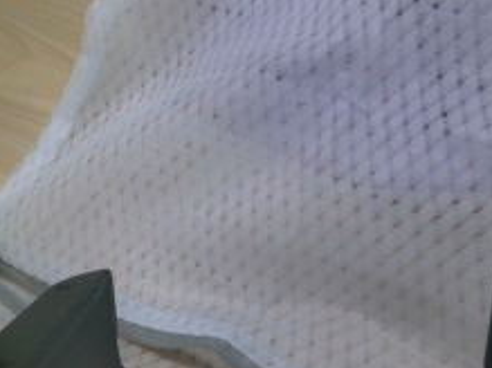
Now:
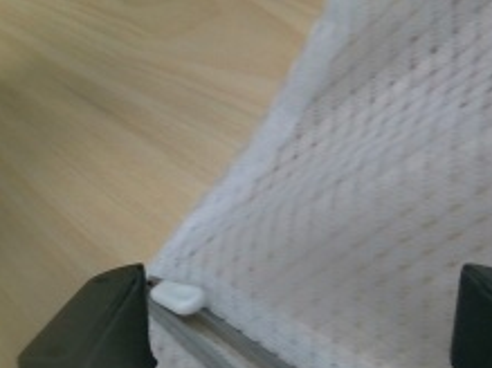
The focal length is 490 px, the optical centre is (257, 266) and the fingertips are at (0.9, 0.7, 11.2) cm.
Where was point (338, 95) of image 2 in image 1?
[96, 106]
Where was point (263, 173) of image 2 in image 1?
[47, 163]
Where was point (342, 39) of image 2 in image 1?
[94, 66]
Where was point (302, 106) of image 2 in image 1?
[73, 115]
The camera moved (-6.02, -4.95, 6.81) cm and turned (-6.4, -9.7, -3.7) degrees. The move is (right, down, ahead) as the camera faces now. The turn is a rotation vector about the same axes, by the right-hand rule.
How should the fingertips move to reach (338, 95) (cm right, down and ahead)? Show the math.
In image 1: (96, 106)
Lens distortion: small
Without the rotation = (96, 106) rotated by (6.4, 9.7, 3.7) degrees = (191, 43)
Parallax in x = 191 − 338 = -147 px
Pixels from centre = 191 − 257 = -66 px
Depth = (focal length × move right − pixels from centre × move ahead) ÷ parallax = (490 × (-6.02) − (-66) × 6.81) ÷ (-147) = (-2949.8 − (-449.46)) ÷ (-147) = -2500.34 ÷ (-147) = 17.0 cm
Right of the camera = (x − centre x) × depth ÷ focal length = (338 − 257) × 17.0 ÷ 490 = 2.8 cm
Down from the camera = (y − centre y) × depth ÷ focal length = (95 − 266) × 17.0 ÷ 490 = -5.9 cm
From the fingertips = (right, down, depth) − fingertips = (2.8, -5.9, 17.0) − (0.9, 0.7, 11.2) = (1.9, -6.6, 5.8) cm
Between the fingers? no
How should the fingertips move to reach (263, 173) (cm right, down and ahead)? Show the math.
In image 1: (47, 163)
Lens distortion: small
Without the rotation = (47, 163) rotated by (6.4, 9.7, 3.7) degrees = (143, 101)
Parallax in x = 143 − 263 = -120 px
Pixels from centre = 143 − 257 = -114 px
Depth = (focal length × move right − pixels from centre × move ahead) ÷ parallax = (490 × (-6.02) − (-114) × 6.81) ÷ (-120) = (-2949.8 − (-776.34)) ÷ (-120) = -2173.46 ÷ (-120) = 18.1 cm
Right of the camera = (x − centre x) × depth ÷ focal length = (263 − 257) × 18.1 ÷ 490 = 0.2 cm
Down from the camera = (y − centre y) × depth ÷ focal length = (173 − 266) × 18.1 ÷ 490 = -3.4 cm
From the fingertips = (right, down, depth) − fingertips = (0.2, -3.4, 18.1) − (0.9, 0.7, 11.2) = (-0.7, -4.1, 6.9) cm
Between the fingers? no
